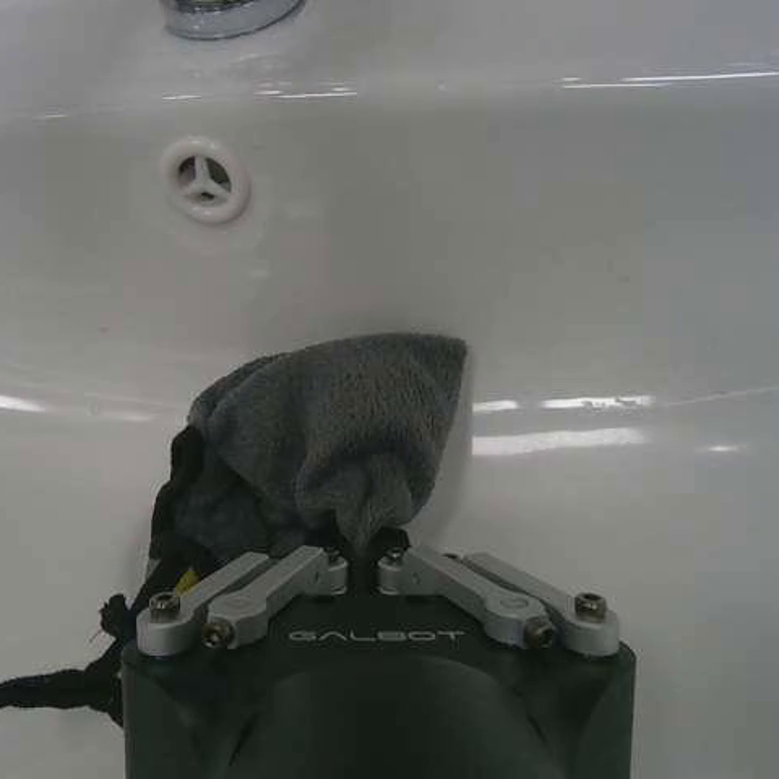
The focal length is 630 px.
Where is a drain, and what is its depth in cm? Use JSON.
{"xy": [206, 177], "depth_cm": 19.2}
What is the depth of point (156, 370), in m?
0.243
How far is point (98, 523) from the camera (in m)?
0.238
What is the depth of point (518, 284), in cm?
19.7
